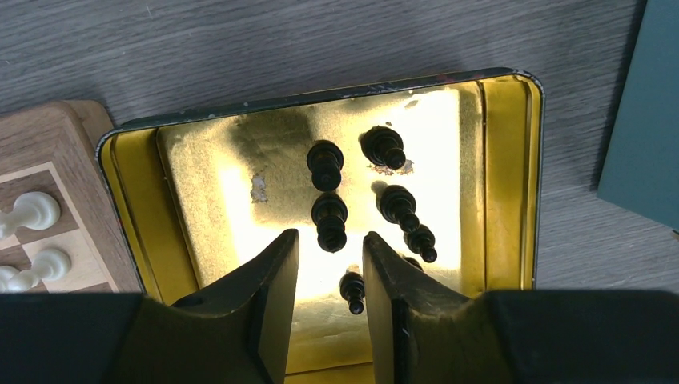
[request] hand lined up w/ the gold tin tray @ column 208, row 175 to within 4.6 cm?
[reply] no
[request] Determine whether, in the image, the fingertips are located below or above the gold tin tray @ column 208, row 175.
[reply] below
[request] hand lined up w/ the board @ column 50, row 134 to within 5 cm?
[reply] no
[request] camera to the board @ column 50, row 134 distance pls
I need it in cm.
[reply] 15.2
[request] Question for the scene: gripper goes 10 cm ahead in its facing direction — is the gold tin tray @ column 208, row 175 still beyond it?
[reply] no
